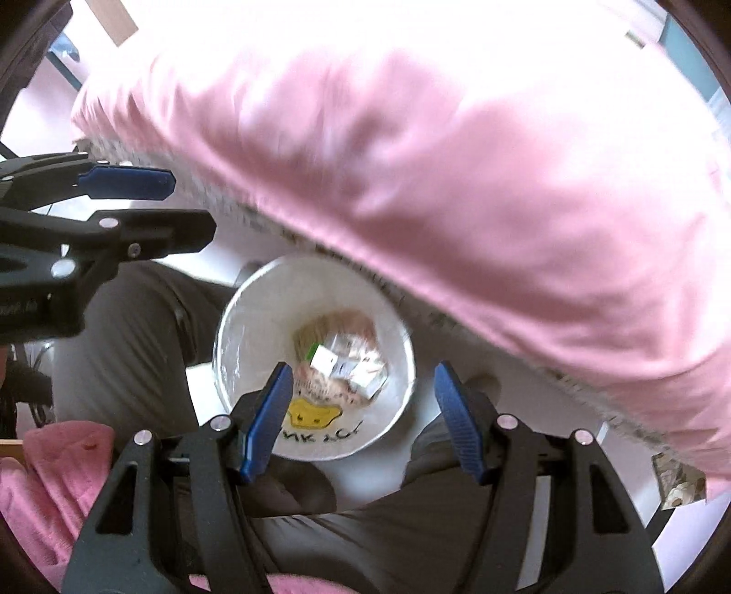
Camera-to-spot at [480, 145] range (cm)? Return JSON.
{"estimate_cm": 10.5}
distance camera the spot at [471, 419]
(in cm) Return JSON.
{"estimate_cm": 7.9}
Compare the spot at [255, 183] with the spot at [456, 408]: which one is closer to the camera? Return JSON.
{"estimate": "spot at [456, 408]"}
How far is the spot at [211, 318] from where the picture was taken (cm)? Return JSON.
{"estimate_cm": 37.2}
